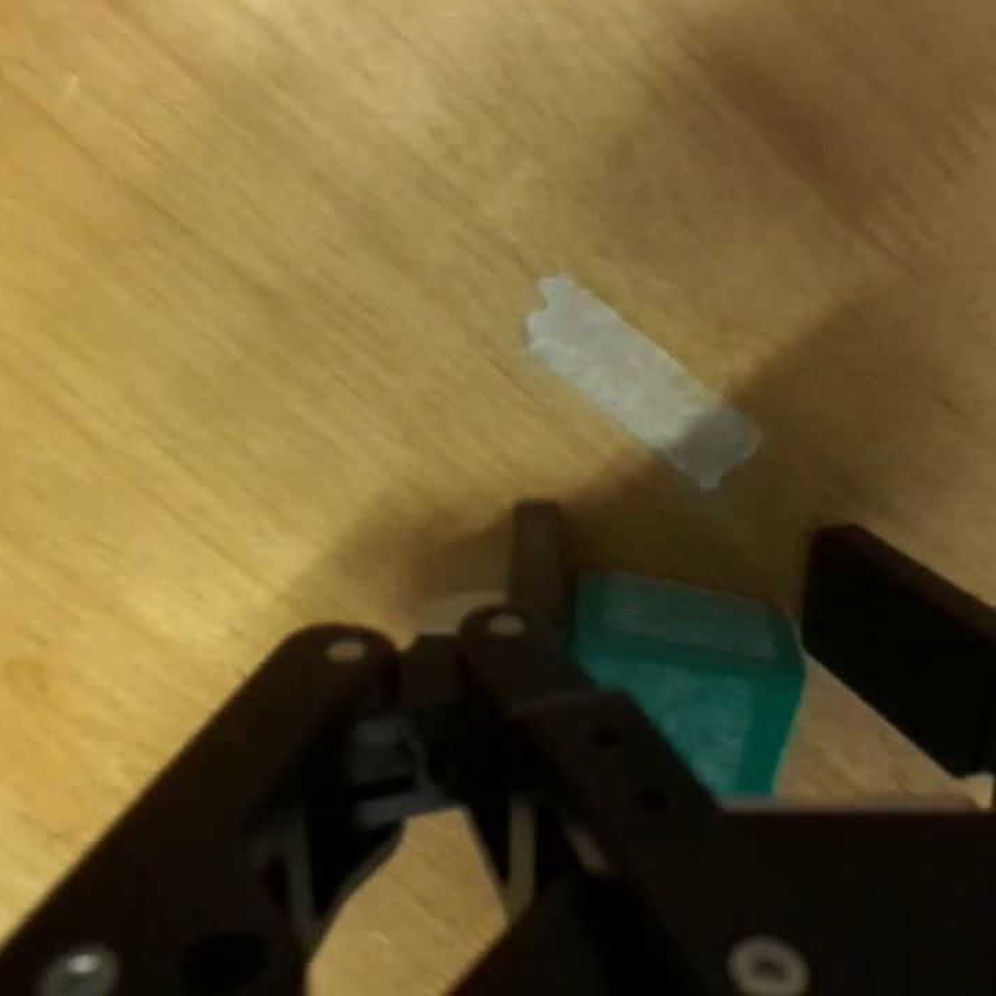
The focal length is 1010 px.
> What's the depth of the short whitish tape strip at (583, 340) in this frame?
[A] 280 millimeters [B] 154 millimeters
B
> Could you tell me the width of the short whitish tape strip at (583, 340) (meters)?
0.013 meters
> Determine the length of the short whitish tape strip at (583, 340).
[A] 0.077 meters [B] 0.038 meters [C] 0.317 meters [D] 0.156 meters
B
